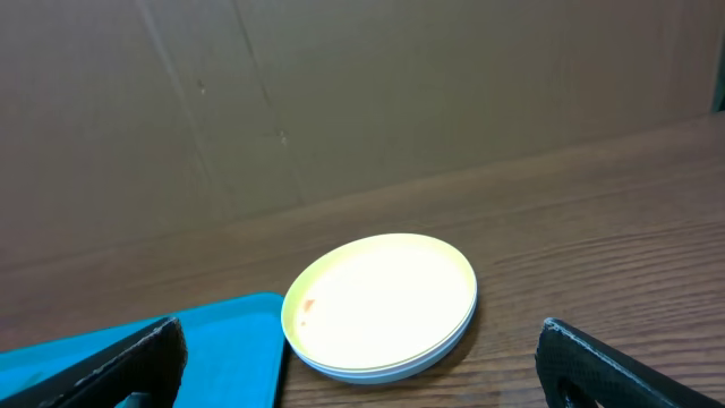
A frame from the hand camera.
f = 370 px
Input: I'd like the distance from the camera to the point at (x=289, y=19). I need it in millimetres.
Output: approx. 529 mm
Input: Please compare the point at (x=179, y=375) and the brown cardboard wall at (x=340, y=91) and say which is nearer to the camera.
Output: the point at (x=179, y=375)
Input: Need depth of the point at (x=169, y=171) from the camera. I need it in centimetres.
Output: approx. 64.4 cm
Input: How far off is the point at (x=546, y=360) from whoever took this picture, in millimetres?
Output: approx. 90 mm
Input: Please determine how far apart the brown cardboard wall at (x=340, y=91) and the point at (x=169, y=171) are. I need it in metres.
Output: approx. 0.335 m
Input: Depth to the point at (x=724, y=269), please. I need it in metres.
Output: approx. 0.301 m
